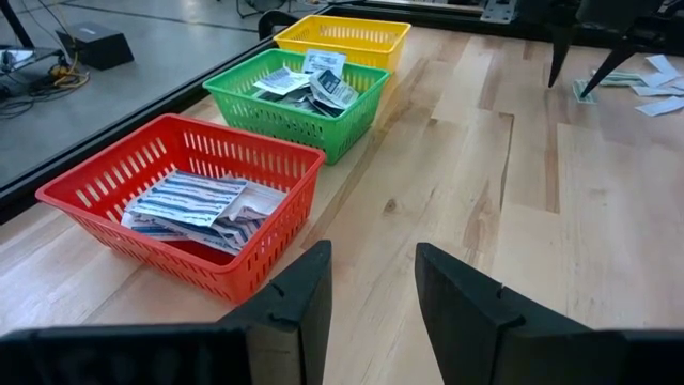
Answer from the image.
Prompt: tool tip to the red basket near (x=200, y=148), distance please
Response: 22.8 centimeters

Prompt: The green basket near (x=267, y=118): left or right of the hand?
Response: Left

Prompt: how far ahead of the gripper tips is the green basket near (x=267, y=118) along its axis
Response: 23.6 centimeters

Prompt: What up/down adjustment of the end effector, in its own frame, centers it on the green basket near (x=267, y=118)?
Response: Up 1.3 centimeters

